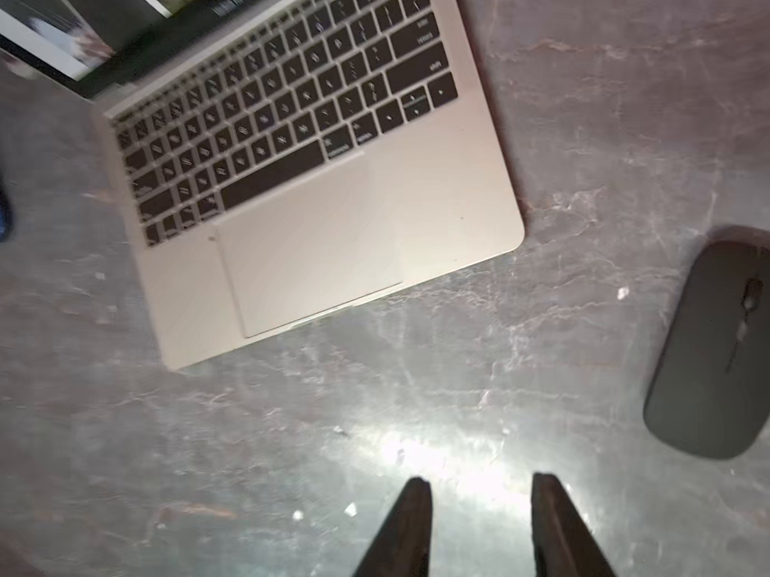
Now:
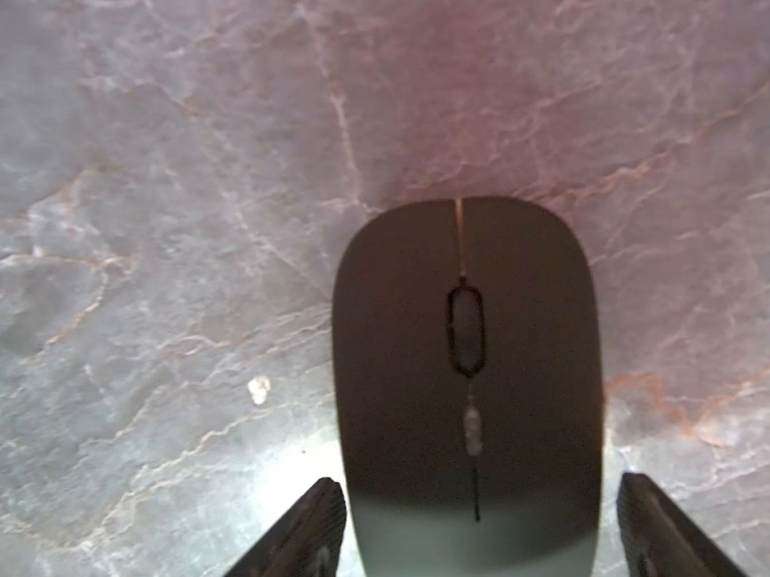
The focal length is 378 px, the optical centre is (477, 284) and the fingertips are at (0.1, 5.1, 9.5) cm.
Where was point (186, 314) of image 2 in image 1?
[610, 250]
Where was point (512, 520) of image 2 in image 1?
[742, 377]
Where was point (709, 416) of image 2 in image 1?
out of view
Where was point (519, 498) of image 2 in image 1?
[749, 369]
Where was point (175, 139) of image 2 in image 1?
[643, 187]
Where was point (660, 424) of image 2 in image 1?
out of view
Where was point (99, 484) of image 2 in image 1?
[534, 305]
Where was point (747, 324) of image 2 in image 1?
out of view
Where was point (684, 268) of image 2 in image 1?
out of view
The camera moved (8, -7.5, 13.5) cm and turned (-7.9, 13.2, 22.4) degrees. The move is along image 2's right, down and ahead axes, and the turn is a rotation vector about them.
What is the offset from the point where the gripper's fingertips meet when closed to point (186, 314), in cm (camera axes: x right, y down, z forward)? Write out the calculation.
Same point in image 1: (610, 250)
Lens distortion: small
Corrected for the turn = (610, 250) rotated by (7.9, -13.2, -22.4) degrees = (490, 169)
Parallax in x = 490 - 186 = 304 px
Pixels from centre = 490 - 477 = 13 px
Depth = (focal length * move right - pixels from centre * move ahead) / parallax = (378 * 8 - 13 * 13.5) / 304 = (3024 - 175.5) / 304 = 2848.5 / 304 = 9.4 cm
Right of the camera = (x - centre x) * depth / focal length = (186 - 477) * 9.4 / 378 = -7.2 cm
Down from the camera = (y - centre y) * depth / focal length = (314 - 284) * 9.4 / 378 = 0.7 cm
Offset = (right, down, depth) - fingertips = (-7.2, 0.7, 9.4) - (0.1, 5.1, 9.5) = (-7.3, -4.4, -0.1) cm
Would closing now pinch that exact spot? no
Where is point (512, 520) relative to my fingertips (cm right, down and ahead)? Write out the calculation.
Same point in image 1: (742, 377)
Lens distortion: small
Corrected for the turn = (742, 377) rotated by (7.9, -13.2, -22.4) degrees = (632, 238)
Parallax in y = 238 - 520 = -282 px
Pixels from centre = 238 - 284 = -46 px
Depth = (focal length * move down - pixels from centre * move ahead) / parallax = (378 * (-7.5) - (-46) * 13.5) / (-282) = (-2835 - (-621)) / (-282) = -2214 / (-282) = 7.9 cm
Right of the camera ≈ 0.7 cm
Down from the camera ≈ 4.6 cm
Offset = (right, down, depth) - fingertips = (0.7, 4.6, 7.9) - (0.1, 5.1, 9.5) = (0.6, -0.5, -1.6) cm
Would closing now pinch that exact spot? maybe
